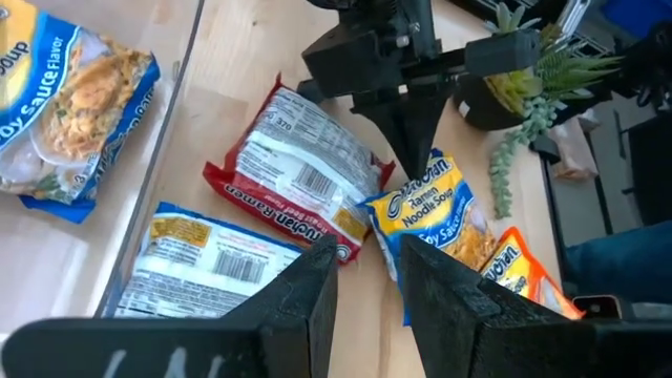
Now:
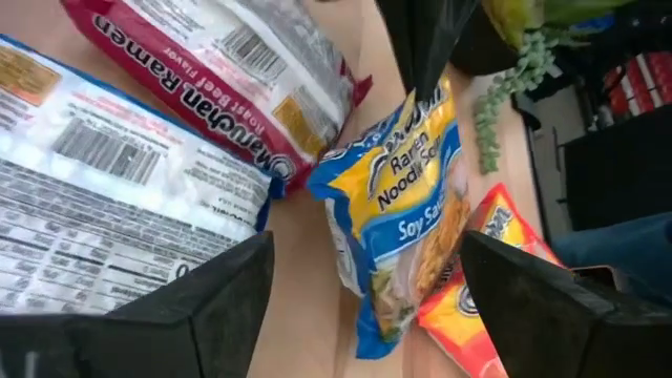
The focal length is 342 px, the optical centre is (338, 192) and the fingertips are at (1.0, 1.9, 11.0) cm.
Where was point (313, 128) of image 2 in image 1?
[358, 222]
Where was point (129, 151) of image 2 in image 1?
[248, 264]
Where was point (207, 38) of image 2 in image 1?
[287, 180]
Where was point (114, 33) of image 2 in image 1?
[237, 192]
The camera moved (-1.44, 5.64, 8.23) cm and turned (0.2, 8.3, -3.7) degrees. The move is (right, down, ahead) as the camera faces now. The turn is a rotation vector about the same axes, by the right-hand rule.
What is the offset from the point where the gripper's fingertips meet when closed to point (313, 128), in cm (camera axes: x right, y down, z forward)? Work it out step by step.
In image 1: (358, 222)
Lens distortion: small
With the camera's turn undone = (358, 222) rotated by (-0.2, -8.3, 3.7) degrees = (306, 223)
Disparity in y = 223 - 128 = 95 px
Pixels from centre = 223 - 192 = 31 px
Depth = (focal length * move down - pixels from centre * move ahead) / disparity = (342 * 5.64 - 31 * 8.23) / 95 = (1928.88 - 255.13) / 95 = 1673.75 / 95 = 17.6 cm
Right of the camera = (x - centre x) * depth / focal length = (313 - 338) * 17.6 / 342 = -1.3 cm
Down from the camera = (y - centre y) * depth / focal length = (128 - 192) * 17.6 / 342 = -3.3 cm
From the fingertips = (right, down, depth) - fingertips = (-1.3, -3.3, 17.6) - (1.0, 1.9, 11.0) = (-2.3, -5.2, 6.6) cm
Is that point where the fingertips would close? no
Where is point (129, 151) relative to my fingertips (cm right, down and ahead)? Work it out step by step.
In image 1: (248, 264)
Lens distortion: small
With the camera's turn undone = (248, 264) rotated by (-0.2, -8.3, 3.7) degrees = (188, 261)
Disparity in y = 261 - 151 = 110 px
Pixels from centre = 261 - 192 = 69 px
Depth = (focal length * move down - pixels from centre * move ahead) / disparity = (342 * 5.64 - 69 * 8.23) / 110 = (1928.88 - 567.87) / 110 = 1361.01 / 110 = 12.4 cm
Right of the camera = (x - centre x) * depth / focal length = (129 - 338) * 12.4 / 342 = -7.6 cm
Down from the camera = (y - centre y) * depth / focal length = (151 - 192) * 12.4 / 342 = -1.5 cm
From the fingertips = (right, down, depth) - fingertips = (-7.6, -1.5, 12.4) - (1.0, 1.9, 11.0) = (-8.6, -3.4, 1.4) cm
Is that point where the fingertips would close? no
